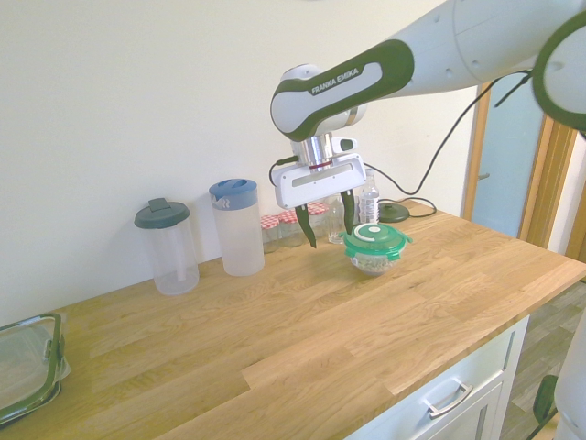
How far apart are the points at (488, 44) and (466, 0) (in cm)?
5.8
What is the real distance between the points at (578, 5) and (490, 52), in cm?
8.0
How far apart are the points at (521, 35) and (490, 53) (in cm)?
3.2
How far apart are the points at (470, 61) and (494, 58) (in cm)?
2.5
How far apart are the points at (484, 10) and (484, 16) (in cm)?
0.7
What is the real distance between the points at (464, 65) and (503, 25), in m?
0.055
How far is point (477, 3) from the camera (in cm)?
39.4
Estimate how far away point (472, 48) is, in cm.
40.8
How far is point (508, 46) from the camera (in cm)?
38.9
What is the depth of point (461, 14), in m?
0.408
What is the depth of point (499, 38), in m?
0.388
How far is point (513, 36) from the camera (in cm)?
38.1
